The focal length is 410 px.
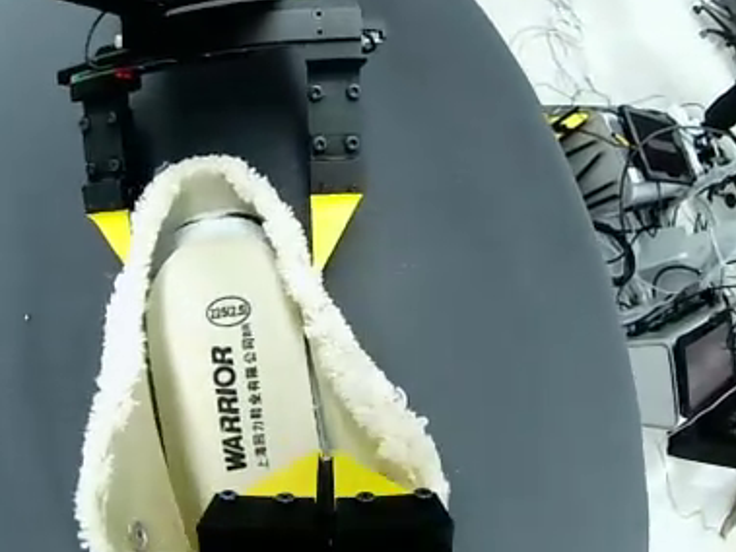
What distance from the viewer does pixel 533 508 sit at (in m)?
0.182

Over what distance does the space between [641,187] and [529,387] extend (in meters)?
0.876

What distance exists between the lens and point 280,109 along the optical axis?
0.644 feet

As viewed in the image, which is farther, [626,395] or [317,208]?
[626,395]

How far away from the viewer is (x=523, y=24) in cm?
128.7

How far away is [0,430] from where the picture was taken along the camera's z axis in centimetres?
13.9

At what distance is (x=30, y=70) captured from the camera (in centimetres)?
17.7

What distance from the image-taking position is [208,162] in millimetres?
137

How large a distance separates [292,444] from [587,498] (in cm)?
18.2

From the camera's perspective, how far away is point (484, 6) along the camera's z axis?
126.5 centimetres

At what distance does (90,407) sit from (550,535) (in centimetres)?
25.1

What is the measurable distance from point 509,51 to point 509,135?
72mm

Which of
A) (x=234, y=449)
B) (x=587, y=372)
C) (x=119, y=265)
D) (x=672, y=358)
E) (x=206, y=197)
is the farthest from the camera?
(x=672, y=358)

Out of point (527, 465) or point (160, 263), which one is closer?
point (160, 263)

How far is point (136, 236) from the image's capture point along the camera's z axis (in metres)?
0.124

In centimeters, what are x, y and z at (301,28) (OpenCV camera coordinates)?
(-2.1, -8.9, 12.7)

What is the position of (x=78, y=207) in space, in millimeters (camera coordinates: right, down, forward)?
(-145, -38, 169)

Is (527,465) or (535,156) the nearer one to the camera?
(527,465)

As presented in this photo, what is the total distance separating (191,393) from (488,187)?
17.2cm

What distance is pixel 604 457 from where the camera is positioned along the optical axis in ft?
0.637

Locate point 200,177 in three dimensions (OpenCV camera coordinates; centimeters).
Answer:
(-5.9, -3.6, 13.7)

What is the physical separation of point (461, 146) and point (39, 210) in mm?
229

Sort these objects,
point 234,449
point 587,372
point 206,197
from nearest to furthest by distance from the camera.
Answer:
point 234,449
point 206,197
point 587,372
